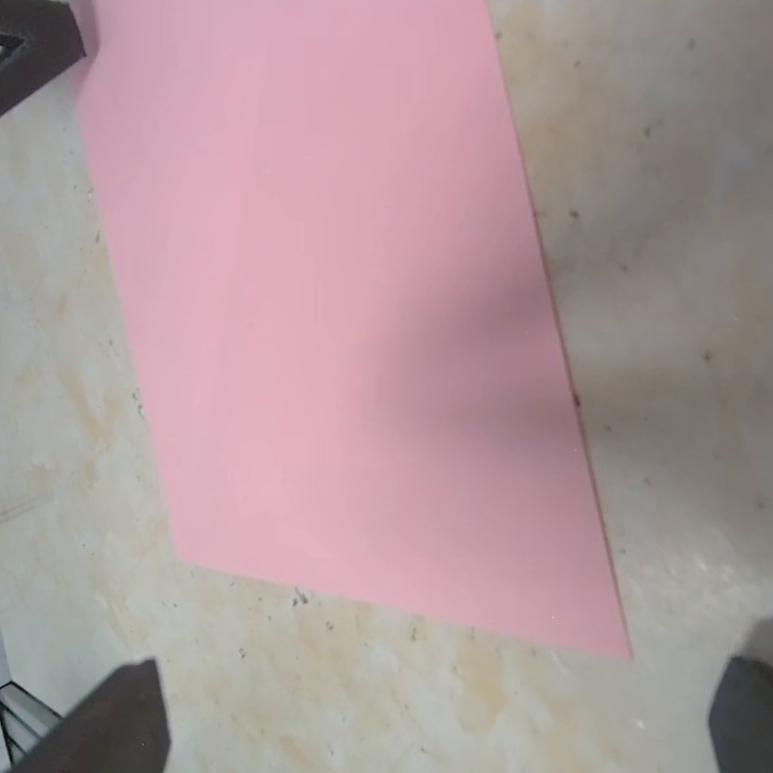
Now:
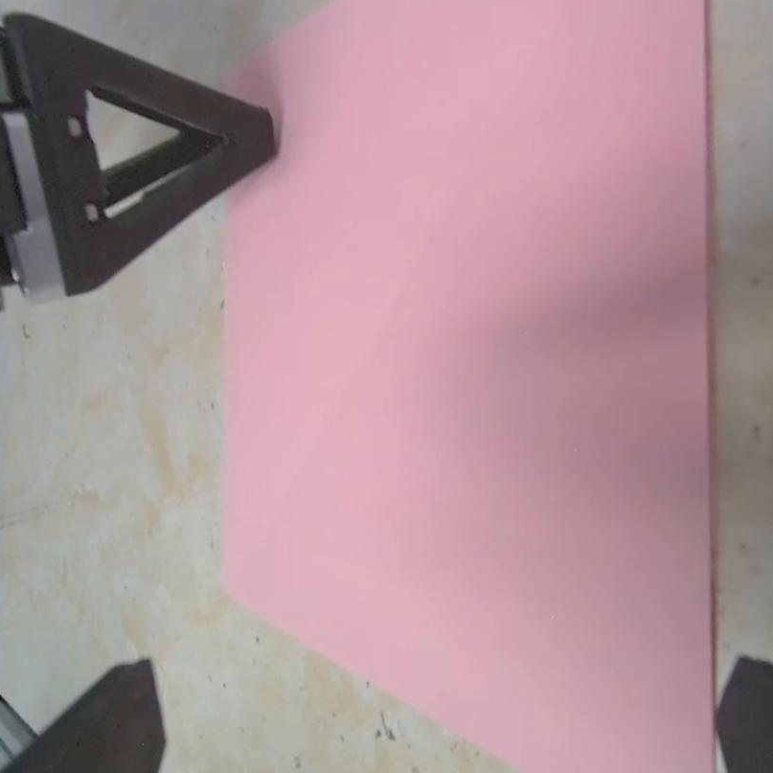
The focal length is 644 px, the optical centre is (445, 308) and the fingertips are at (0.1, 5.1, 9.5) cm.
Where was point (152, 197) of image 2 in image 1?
out of view
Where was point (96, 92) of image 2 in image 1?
out of view
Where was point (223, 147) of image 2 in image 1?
[23, 49]
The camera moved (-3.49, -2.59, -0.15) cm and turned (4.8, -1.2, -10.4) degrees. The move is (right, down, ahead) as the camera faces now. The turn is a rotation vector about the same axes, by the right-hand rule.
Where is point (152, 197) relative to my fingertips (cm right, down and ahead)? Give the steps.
Match in image 1: out of view, so can't triangulate
Depth by eye ≈ 18.9 cm
Right of the camera ≈ -8.6 cm
Down from the camera ≈ -3.0 cm
From the fingertips = (right, down, depth) − fingertips = (-8.6, -3.0, 18.9) − (0.1, 5.1, 9.5) = (-8.7, -8.1, 9.4) cm
Between the fingers? no
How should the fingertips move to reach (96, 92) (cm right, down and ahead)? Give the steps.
Match in image 1: out of view, so can't triangulate
Depth by eye ≈ 17.9 cm
Right of the camera ≈ -9.7 cm
Down from the camera ≈ -5.6 cm
From the fingertips = (right, down, depth) − fingertips = (-9.7, -5.6, 17.9) − (0.1, 5.1, 9.5) = (-9.8, -10.7, 8.4) cm
Between the fingers? no
